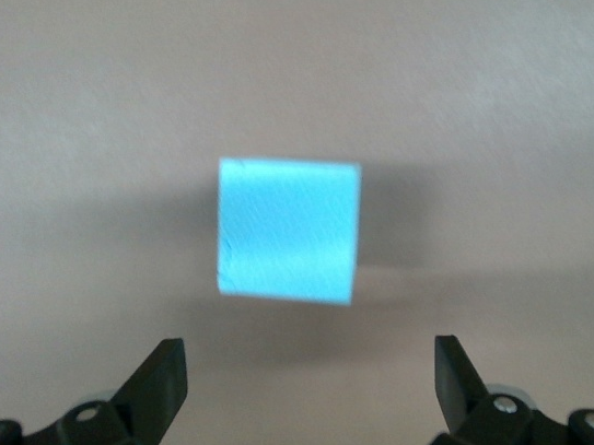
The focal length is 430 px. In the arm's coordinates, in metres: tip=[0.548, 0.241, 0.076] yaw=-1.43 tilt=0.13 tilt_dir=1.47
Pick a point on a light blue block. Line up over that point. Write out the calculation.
Light blue block: pixel (289, 213)
Where the gripper would land: (336, 280)
Gap right in the picture ≈ -0.011 m
Gap up in the picture ≈ 0.048 m
Picture right, in the arm's axes = (cos(yaw), sin(yaw)) = (cos(-1.43), sin(-1.43)) = (0.140, -0.990)
Picture up, in the arm's axes = (-sin(yaw), cos(yaw)) = (0.990, 0.140)
Move = gap right × picture right + gap up × picture up = -0.011 × (0.140, -0.990) + 0.048 × (0.990, 0.140) = (0.046, 0.018) m
Goal = tip + move = (0.548, 0.241) + (0.046, 0.018) = (0.594, 0.259) m
Length of the move = √(0.046² + 0.018²) = 0.049 m
Lined up before the move (within 0.02 m)? 0.049 ≥ 0.02, so no
